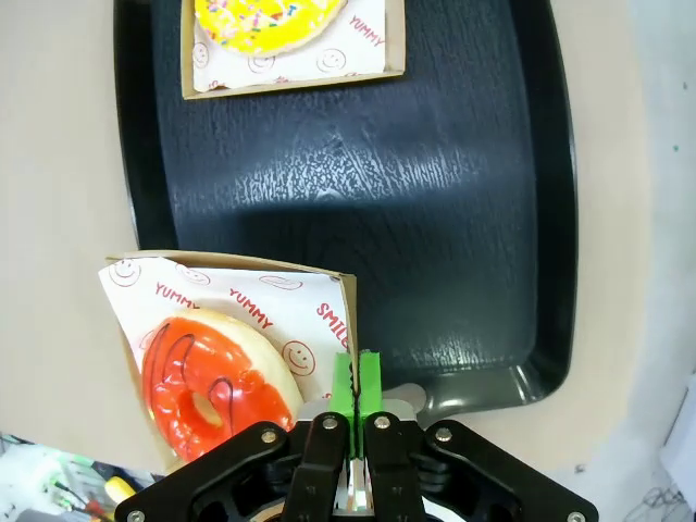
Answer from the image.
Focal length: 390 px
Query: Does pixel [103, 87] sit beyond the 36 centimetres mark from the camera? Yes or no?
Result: No
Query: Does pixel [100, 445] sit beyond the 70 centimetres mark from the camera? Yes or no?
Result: No
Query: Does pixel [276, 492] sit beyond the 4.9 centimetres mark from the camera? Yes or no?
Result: Yes
